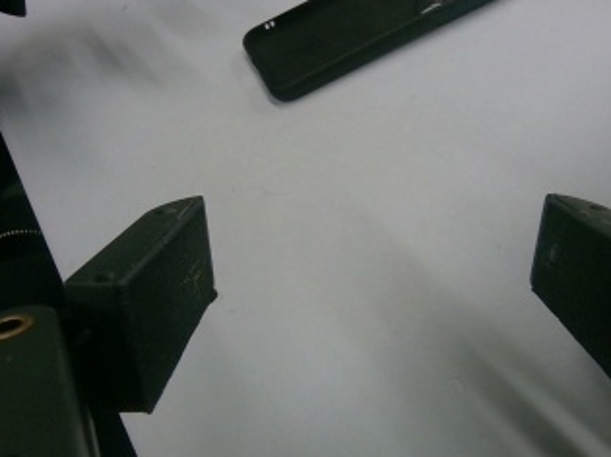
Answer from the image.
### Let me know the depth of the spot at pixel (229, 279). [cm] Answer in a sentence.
The distance from the camera to the spot at pixel (229, 279) is 19.1 cm.

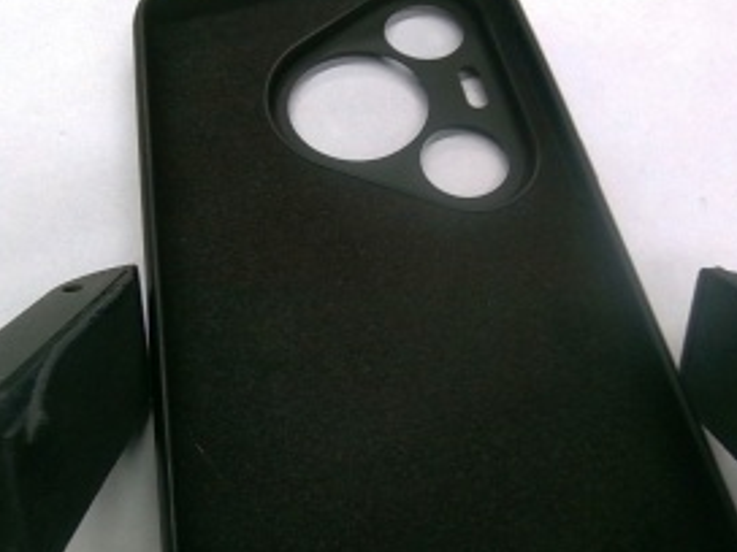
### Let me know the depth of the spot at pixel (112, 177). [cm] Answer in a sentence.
The distance from the camera to the spot at pixel (112, 177) is 11.5 cm.

